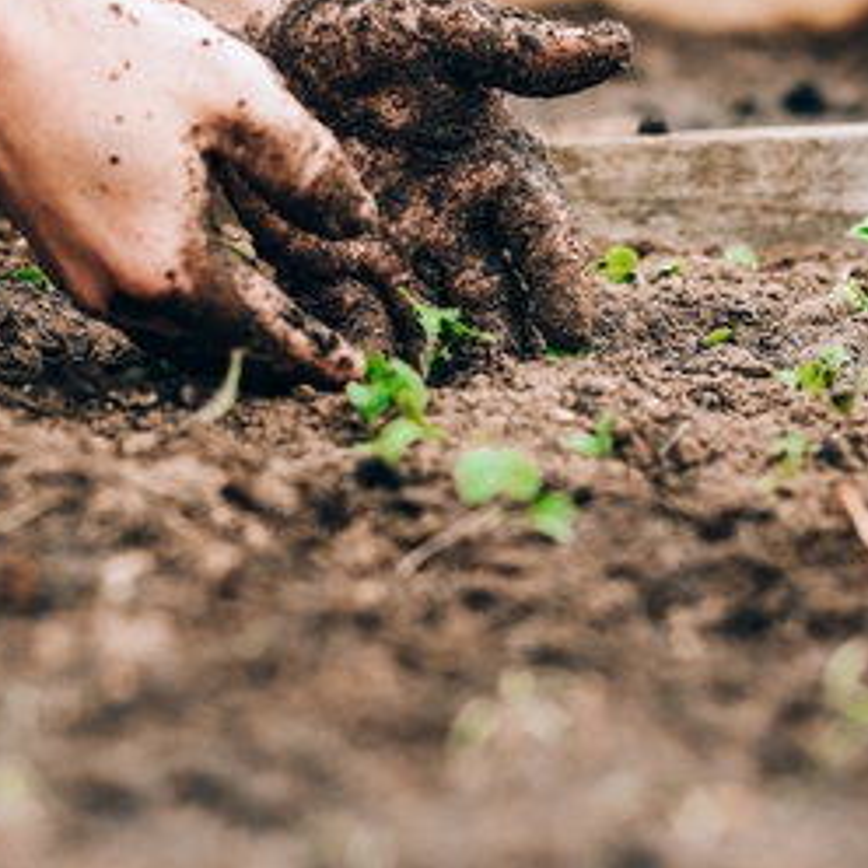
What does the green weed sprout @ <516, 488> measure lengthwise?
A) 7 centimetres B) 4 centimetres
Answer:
B
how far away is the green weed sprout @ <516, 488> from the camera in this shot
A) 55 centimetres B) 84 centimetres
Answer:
B
